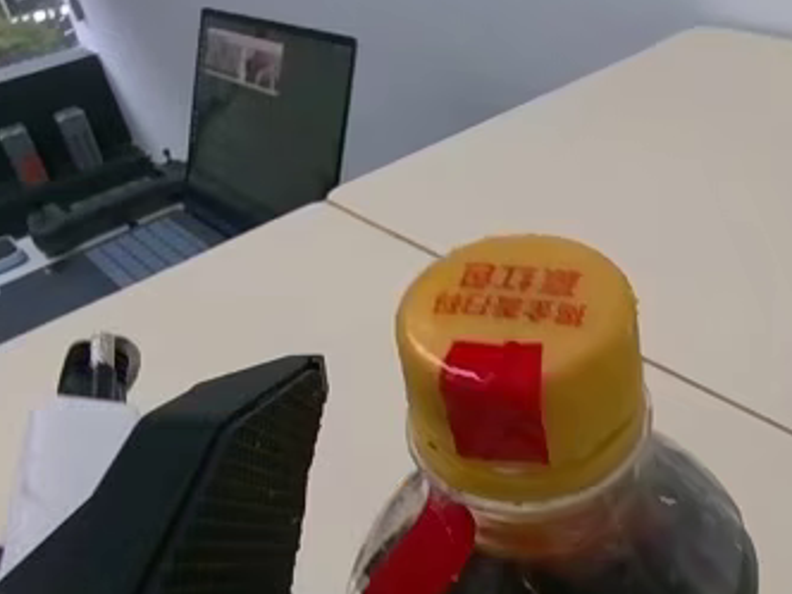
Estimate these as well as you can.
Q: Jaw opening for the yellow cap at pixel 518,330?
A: ~0.9 in
